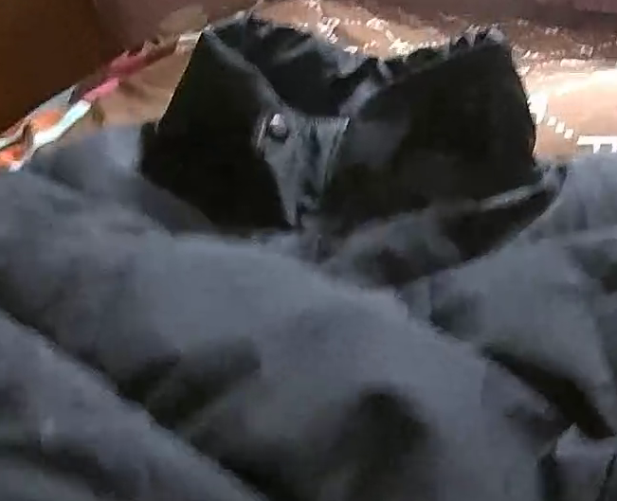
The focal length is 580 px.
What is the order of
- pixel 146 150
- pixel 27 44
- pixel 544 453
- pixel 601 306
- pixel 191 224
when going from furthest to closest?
pixel 27 44
pixel 146 150
pixel 191 224
pixel 601 306
pixel 544 453

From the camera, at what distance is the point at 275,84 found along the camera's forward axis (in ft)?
1.157

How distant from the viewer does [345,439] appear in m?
0.142

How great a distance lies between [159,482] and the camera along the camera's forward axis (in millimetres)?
136

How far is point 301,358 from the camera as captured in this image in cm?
16.1

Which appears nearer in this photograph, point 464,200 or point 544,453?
point 544,453

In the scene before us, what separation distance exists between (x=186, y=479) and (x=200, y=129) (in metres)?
0.240

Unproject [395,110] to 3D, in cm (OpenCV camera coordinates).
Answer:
(4.3, -7.4, 29.7)

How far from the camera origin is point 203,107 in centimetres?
33.7

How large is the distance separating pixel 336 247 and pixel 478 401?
13.8cm

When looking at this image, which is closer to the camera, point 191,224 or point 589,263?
point 589,263

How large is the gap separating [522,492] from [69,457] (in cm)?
11.9

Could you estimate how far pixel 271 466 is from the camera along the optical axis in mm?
142

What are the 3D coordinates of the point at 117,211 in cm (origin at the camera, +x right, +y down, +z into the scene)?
(-10.5, -2.4, 30.9)

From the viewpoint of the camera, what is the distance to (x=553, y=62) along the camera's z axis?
2.016 feet

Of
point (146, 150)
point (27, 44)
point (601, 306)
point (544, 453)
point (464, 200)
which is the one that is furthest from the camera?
point (27, 44)

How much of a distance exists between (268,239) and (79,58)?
1.106 meters

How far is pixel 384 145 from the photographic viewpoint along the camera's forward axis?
0.295 m

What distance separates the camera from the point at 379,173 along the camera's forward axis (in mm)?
292

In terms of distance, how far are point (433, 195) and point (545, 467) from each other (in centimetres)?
16.6

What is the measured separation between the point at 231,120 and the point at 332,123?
0.188ft

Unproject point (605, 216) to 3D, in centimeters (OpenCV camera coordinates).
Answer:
(11.3, -1.7, 20.6)
